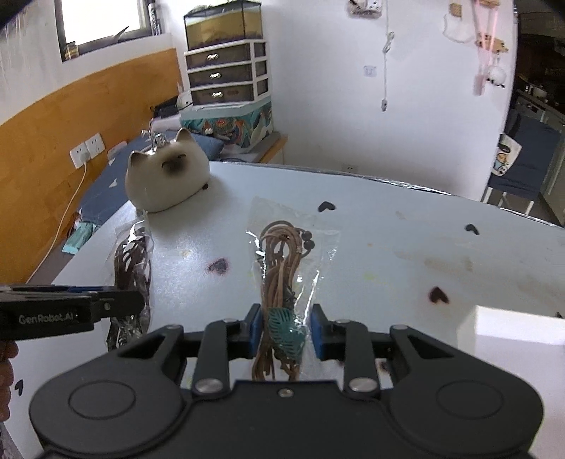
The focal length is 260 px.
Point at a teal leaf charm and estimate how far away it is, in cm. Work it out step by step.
Location: (287, 333)
Edge pixels: (273, 341), (300, 325)
Size in pixels = √((300 − 273)² + (341 − 325)²) = 31 px
Actual size ≈ 1.6 cm
Depth = focal length × actual size / size in pixels = 260 × 1.6 / 31 = 13.4 cm
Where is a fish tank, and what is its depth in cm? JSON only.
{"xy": [207, 29], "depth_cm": 82.6}
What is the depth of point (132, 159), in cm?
39.5
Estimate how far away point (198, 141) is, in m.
0.935
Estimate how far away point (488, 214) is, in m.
0.393
